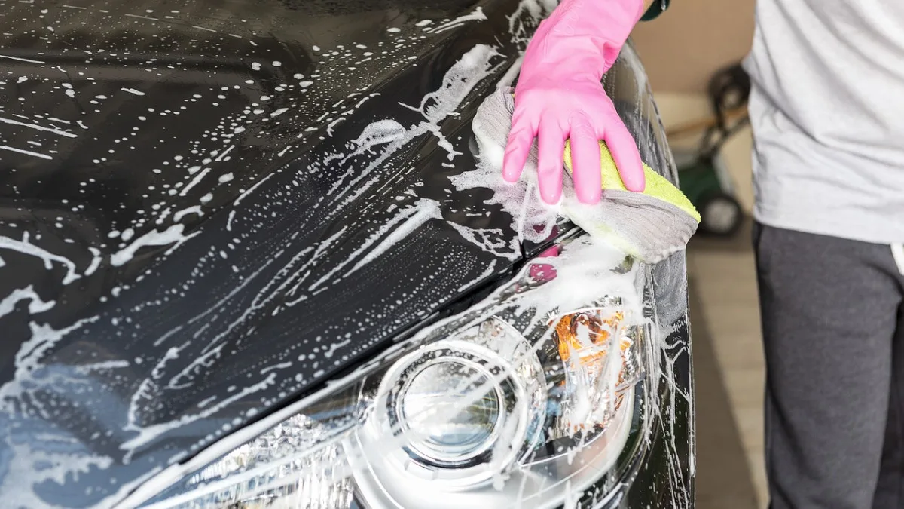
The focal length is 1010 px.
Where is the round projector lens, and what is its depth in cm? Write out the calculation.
Pixel: (451, 411)
Edge pixels: (422, 455), (479, 368)
Size in the image = √((479 − 422)² + (455 − 368)²) = 104 px
Physical size ≈ 7.7 cm
Distance from the camera = focal length × physical size / size in the image = 1010 × 7.7 / 104 = 74.8 cm
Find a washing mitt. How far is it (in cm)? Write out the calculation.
Pixel: (618, 205)
Edge pixels: (474, 118), (686, 244)
Size in the image = √((686 − 474)² + (244 − 118)²) = 247 px
Physical size ≈ 20.6 cm
Distance from the camera = focal length × physical size / size in the image = 1010 × 20.6 / 247 = 84.2 cm
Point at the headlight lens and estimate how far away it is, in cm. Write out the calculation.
Pixel: (467, 409)
Edge pixels: (149, 506), (648, 332)
Size in the image = √((648 − 149)² + (506 − 332)²) = 528 px
Physical size ≈ 39.2 cm
Distance from the camera = focal length × physical size / size in the image = 1010 × 39.2 / 528 = 75.0 cm
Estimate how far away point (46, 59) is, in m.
0.92
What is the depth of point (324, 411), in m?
0.73
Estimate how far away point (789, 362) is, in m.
1.08
